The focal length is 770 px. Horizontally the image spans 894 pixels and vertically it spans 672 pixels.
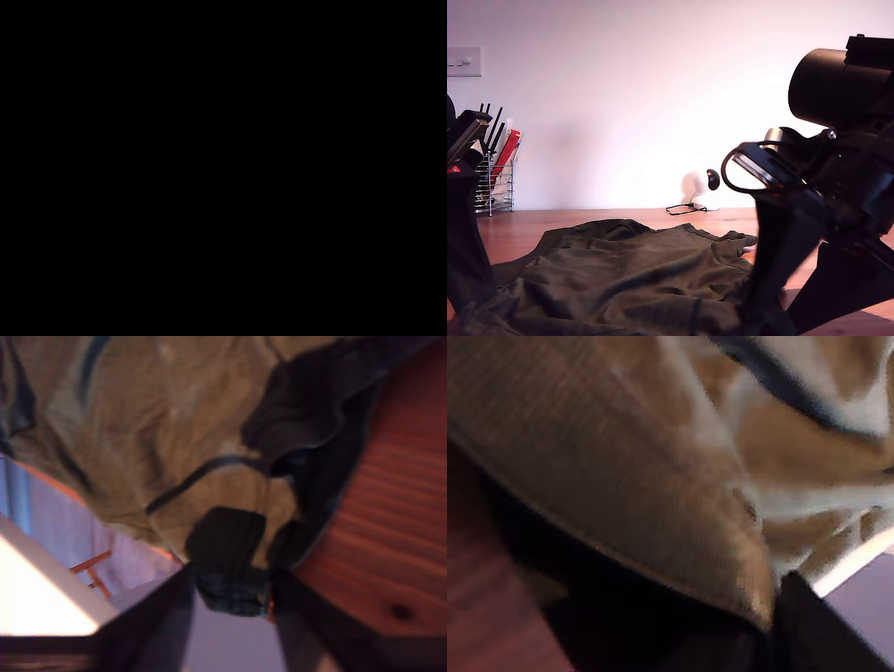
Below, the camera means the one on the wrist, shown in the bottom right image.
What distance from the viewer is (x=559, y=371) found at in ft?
0.393

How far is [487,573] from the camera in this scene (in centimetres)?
14.1

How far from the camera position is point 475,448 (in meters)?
0.118

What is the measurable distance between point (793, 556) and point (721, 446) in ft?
0.139

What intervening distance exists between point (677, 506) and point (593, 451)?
0.016m

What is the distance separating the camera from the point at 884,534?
0.682ft

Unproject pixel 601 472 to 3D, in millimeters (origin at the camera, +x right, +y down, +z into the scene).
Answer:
(-11, -5, 123)

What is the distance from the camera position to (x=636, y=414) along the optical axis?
125mm

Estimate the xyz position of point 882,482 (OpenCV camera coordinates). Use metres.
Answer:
(0.054, -0.005, 0.193)

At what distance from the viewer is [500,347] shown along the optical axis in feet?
0.378

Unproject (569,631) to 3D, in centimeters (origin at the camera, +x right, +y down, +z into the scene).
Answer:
(-1.8, 2.3, 14.5)

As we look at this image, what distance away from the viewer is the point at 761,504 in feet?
0.564

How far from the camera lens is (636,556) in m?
0.121

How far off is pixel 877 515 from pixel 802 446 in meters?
0.037

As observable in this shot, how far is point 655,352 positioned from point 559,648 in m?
0.060

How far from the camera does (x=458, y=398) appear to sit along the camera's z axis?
114 mm

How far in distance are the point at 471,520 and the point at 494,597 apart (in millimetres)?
16
